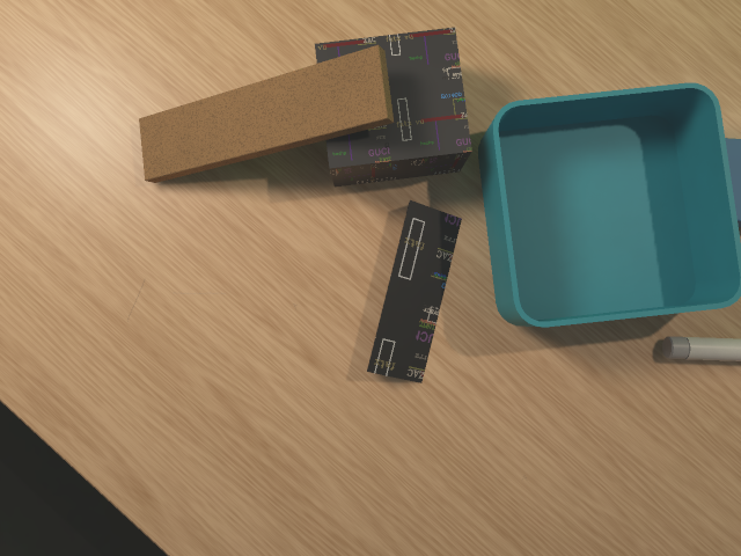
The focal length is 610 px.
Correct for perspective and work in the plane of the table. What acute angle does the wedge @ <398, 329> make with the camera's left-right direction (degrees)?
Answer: 76
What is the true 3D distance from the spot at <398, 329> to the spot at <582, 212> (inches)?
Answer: 7.2
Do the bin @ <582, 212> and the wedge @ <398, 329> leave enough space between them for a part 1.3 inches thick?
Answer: no
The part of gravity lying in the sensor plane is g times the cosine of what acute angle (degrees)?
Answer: 86
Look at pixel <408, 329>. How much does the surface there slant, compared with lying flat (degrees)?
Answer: 26
